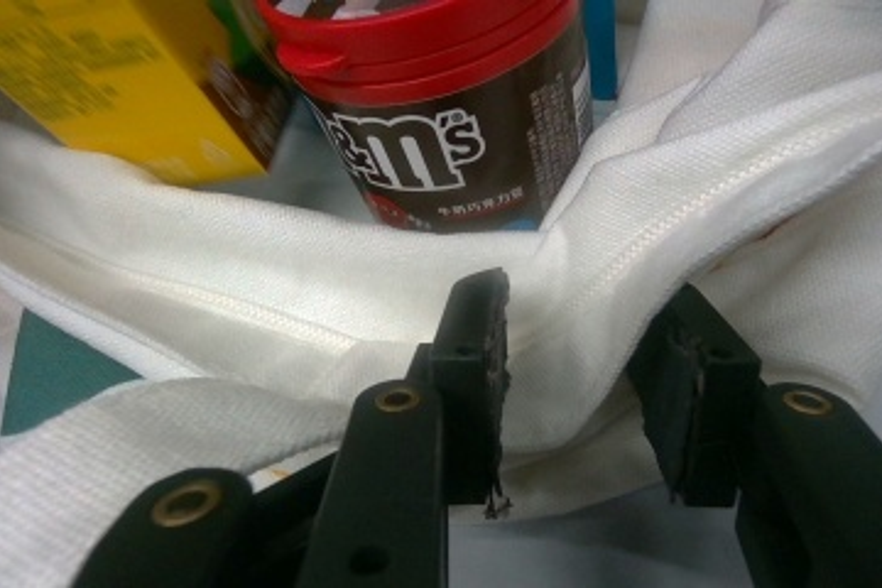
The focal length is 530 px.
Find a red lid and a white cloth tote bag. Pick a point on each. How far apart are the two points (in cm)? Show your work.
Red lid: pixel (407, 55), depth ≈ 8.8 cm
White cloth tote bag: pixel (760, 187), depth ≈ 7.1 cm
Gap across the image ≈ 5.7 cm
Depth gap = 8.8 - 7.1 = 1.7 cm
Total distance = √(gap across the image² + depth gap²) = √(5.7² + 1.7²) = 5.9 cm
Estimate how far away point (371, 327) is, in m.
0.110
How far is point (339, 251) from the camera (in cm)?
11.6
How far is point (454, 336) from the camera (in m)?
0.069
